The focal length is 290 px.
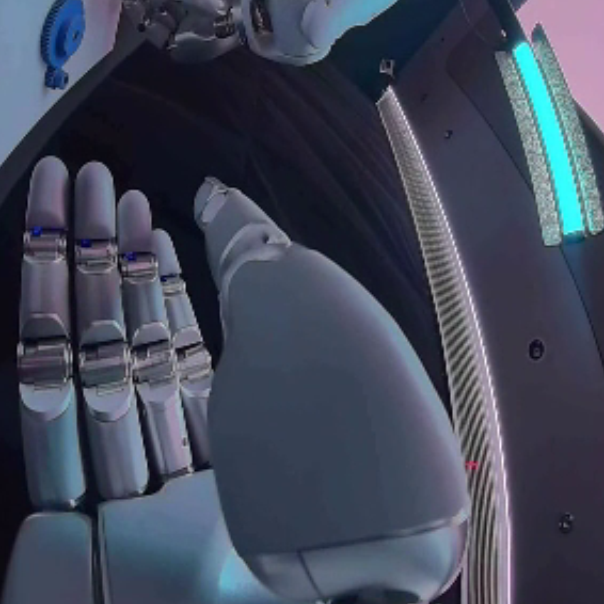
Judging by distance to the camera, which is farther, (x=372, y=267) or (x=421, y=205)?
(x=421, y=205)

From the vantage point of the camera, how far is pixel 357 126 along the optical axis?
6.143 feet

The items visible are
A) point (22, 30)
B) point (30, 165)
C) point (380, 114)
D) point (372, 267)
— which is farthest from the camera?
point (380, 114)

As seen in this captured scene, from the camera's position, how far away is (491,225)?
1.48 m

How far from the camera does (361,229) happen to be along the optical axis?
1263 millimetres

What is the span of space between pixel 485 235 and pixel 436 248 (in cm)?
31.6

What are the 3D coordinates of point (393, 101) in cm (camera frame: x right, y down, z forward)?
(96.7, -156.4, 256.8)

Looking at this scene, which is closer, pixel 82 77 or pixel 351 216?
pixel 82 77

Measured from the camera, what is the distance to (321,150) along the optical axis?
1285mm

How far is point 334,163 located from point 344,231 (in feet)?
1.17

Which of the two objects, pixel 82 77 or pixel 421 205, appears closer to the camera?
pixel 82 77

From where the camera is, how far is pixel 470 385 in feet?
4.28

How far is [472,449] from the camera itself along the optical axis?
46.87 inches

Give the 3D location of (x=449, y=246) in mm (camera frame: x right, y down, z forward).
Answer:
(904, -262, 1655)

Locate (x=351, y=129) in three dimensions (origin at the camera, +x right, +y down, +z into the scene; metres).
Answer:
(0.346, -0.891, 1.758)

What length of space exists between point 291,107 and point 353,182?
420mm

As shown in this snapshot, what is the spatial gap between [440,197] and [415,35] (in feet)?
4.96

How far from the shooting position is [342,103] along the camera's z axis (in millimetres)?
1875

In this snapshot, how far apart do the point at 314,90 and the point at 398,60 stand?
1541 mm

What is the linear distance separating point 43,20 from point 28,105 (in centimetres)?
7.2

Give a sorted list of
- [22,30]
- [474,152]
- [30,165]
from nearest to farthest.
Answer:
[22,30], [30,165], [474,152]

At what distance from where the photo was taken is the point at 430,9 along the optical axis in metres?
2.04

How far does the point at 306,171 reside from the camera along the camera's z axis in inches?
43.37
